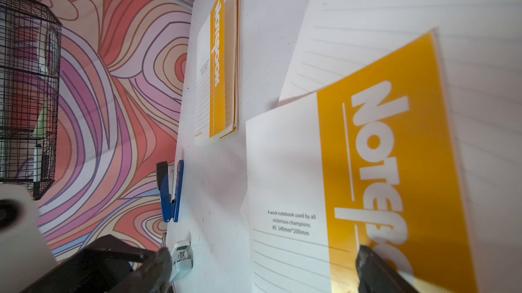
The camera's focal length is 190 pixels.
How far should you strafe to line up with the closed notebook at x=217, y=66?

0.077 metres to the left.

What vertical jog, in the gripper's frame, puts the fingertips in line with the closed notebook at x=217, y=66?

0.062 metres up.

How much reach is still needed along the approach axis to get level with the closed notebook at x=217, y=66?

About 0.247 metres.

